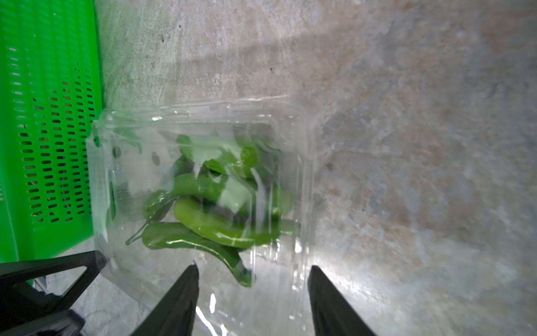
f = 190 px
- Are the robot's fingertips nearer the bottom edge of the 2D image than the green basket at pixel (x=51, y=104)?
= yes
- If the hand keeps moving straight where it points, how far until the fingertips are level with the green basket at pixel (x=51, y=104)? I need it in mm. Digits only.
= 144
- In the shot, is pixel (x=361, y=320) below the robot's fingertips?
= yes
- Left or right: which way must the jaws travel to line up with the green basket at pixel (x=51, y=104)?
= left
